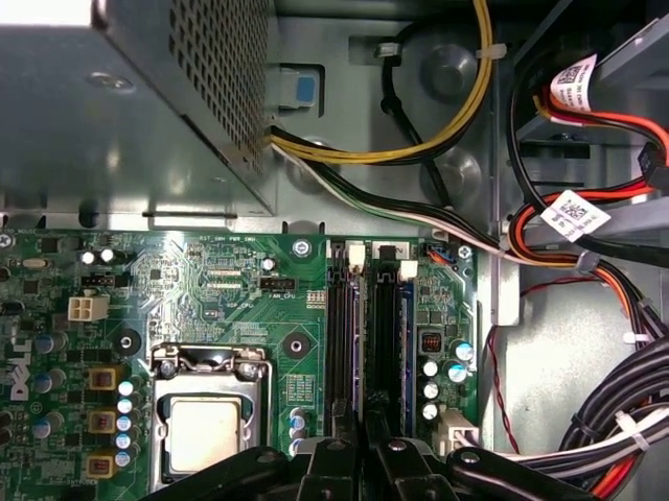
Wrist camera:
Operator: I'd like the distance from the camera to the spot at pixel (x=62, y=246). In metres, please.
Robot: 0.183 m
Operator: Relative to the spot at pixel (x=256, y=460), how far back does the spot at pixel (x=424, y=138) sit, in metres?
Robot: 0.097 m
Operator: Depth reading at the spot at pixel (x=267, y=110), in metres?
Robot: 0.162 m
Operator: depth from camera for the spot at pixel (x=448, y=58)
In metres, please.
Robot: 0.200 m
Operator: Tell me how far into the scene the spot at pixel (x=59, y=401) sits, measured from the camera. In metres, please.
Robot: 0.180 m
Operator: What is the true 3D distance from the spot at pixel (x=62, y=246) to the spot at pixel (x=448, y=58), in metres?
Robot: 0.201 m
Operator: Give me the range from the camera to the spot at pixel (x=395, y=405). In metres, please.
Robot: 0.167 m
